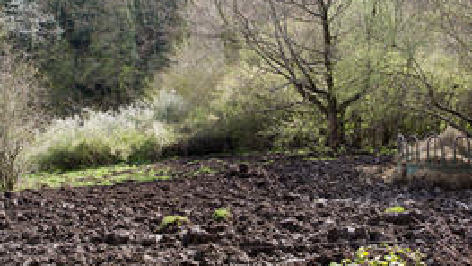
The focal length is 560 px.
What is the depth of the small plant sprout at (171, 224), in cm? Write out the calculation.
Endpoints: (157, 229), (188, 219)
True size ≈ 32.1 cm
Size in the image = sqrt((188 - 157)^2 + (229 - 219)^2) = 33 px
Depth = focal length * true size / size in the image = 560 * 32.1 / 33 = 544.7 cm
